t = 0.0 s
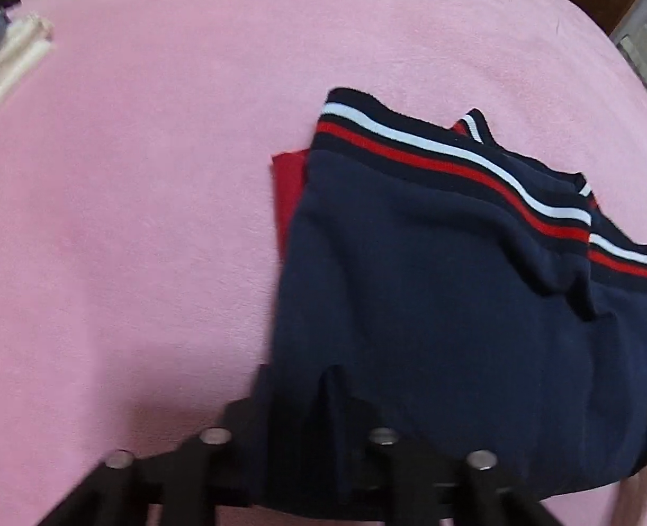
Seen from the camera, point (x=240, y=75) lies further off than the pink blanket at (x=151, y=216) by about 48 mm.
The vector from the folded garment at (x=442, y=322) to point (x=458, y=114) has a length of 180 mm.
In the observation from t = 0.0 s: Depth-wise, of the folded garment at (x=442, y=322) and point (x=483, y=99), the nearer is the folded garment at (x=442, y=322).
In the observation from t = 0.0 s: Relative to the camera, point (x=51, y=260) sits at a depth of 149 mm.
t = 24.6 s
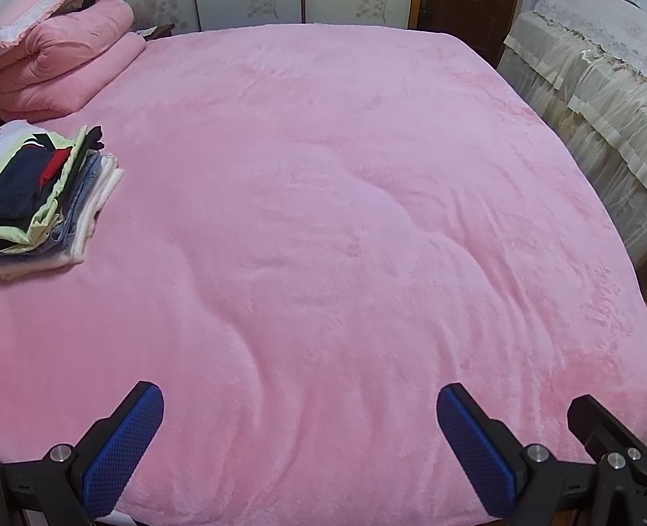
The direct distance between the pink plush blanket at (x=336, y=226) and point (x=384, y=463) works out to 392 mm.
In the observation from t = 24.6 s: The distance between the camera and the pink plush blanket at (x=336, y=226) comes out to 578 mm.
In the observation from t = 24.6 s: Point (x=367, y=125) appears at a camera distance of 791 mm.
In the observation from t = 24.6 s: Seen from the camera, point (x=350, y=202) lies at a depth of 618 mm.
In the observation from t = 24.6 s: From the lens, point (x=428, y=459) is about 345 mm away.
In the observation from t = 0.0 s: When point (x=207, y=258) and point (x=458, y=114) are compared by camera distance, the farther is point (x=458, y=114).
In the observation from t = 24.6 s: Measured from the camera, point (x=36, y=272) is 512 mm away.
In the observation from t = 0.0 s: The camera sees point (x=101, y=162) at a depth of 176 mm.
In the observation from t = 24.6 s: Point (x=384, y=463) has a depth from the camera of 346 mm.
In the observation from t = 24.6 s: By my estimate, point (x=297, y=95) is 889 mm from the camera.
